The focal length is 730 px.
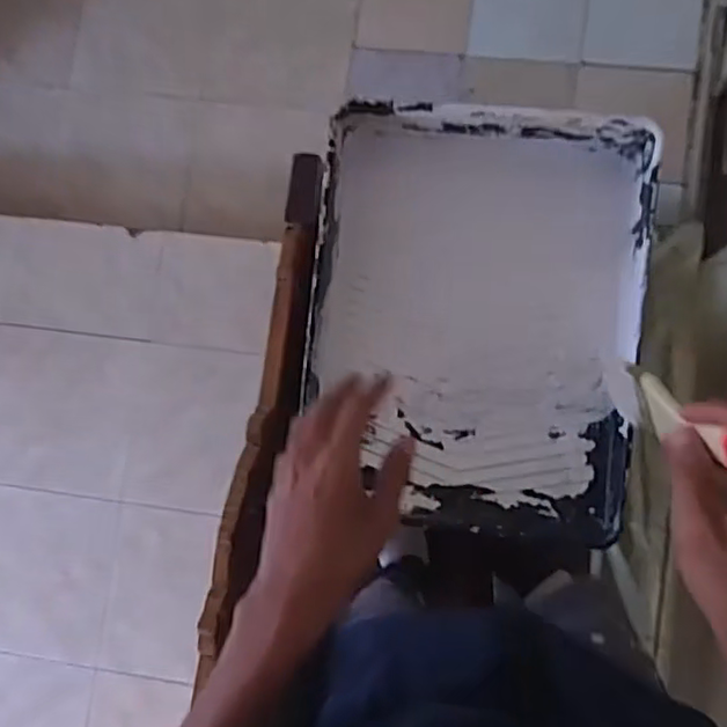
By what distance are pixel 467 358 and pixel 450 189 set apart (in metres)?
0.158

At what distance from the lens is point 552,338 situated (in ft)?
2.105

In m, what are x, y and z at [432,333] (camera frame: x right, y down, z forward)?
(0.063, -0.027, 0.663)

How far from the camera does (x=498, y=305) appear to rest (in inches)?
26.01

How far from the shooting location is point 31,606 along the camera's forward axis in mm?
1756

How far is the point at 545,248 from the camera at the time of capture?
655 mm

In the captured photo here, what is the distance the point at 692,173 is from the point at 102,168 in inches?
60.60

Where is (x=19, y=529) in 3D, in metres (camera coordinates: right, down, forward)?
(-0.834, 0.403, 1.770)

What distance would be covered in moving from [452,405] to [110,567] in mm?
1375

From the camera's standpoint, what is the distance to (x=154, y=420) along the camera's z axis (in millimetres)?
1780

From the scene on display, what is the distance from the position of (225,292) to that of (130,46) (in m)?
0.825

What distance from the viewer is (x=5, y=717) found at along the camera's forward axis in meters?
1.742

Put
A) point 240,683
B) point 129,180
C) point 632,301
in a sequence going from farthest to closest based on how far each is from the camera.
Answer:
point 129,180
point 632,301
point 240,683

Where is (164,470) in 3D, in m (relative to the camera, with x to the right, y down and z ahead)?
(-0.483, 0.261, 1.778)

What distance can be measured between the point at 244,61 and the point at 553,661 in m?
1.848

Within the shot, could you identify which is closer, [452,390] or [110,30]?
[452,390]

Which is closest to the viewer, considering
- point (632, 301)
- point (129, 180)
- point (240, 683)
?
point (240, 683)

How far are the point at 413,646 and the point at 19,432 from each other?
152.8cm

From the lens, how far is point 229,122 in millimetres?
1948

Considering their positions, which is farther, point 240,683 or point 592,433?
point 592,433

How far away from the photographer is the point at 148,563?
5.788ft

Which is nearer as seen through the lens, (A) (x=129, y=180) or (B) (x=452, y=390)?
(B) (x=452, y=390)

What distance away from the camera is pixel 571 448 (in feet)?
2.055
